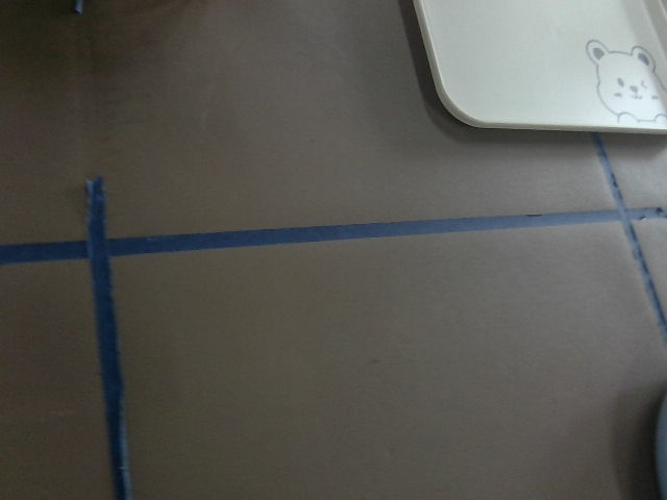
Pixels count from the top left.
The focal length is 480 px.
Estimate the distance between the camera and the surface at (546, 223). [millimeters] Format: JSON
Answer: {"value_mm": 373}
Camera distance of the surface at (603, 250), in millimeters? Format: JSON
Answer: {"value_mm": 385}
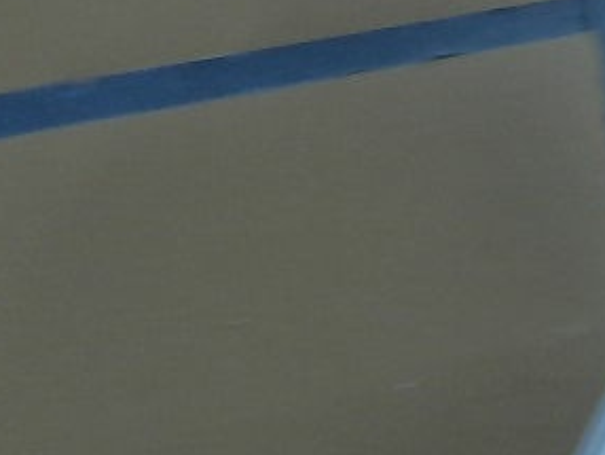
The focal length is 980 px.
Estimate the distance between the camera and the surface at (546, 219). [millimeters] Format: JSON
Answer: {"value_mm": 243}
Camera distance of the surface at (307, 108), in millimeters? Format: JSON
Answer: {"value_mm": 235}
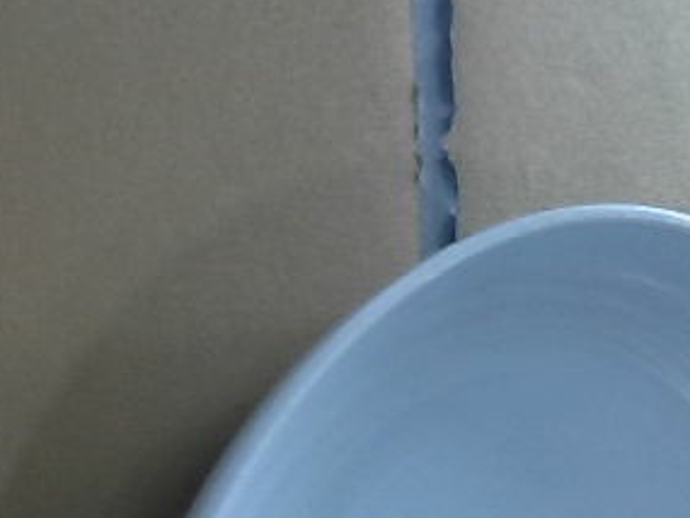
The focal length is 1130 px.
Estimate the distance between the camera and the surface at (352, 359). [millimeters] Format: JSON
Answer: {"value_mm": 174}
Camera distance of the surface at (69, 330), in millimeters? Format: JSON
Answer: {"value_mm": 173}
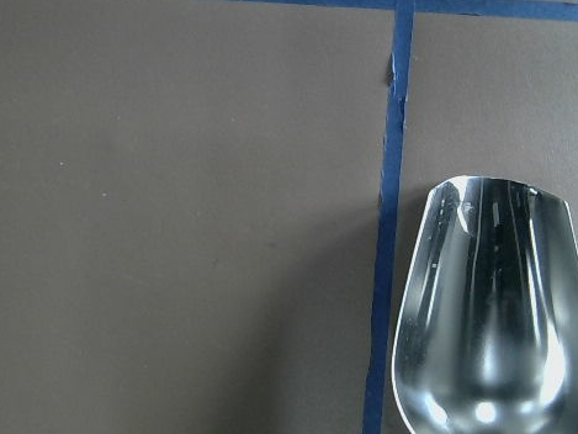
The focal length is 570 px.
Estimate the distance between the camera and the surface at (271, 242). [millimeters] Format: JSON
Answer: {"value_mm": 313}
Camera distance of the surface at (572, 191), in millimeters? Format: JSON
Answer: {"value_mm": 302}
